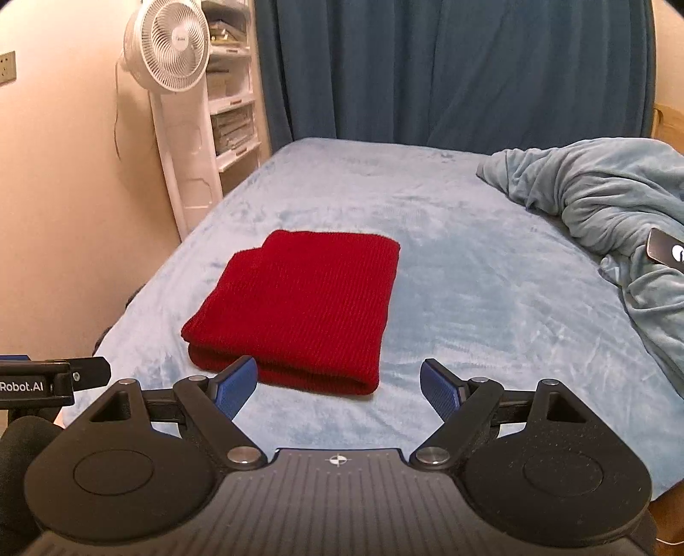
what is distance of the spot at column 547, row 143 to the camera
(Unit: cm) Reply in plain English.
About 117.8 centimetres.
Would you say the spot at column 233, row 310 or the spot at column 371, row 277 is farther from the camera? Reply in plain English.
My answer is the spot at column 371, row 277.
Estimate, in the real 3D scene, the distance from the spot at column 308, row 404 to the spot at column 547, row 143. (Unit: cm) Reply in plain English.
Somewhere around 155.5 centimetres.
